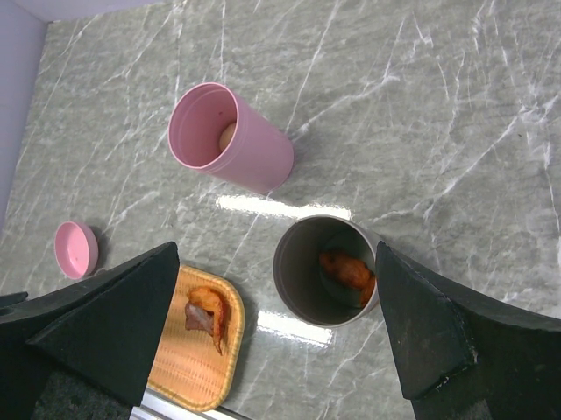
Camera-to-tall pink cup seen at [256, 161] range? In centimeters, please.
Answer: It's 44.0 cm away.
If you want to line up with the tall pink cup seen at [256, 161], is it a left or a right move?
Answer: Left, as far as I can tell.
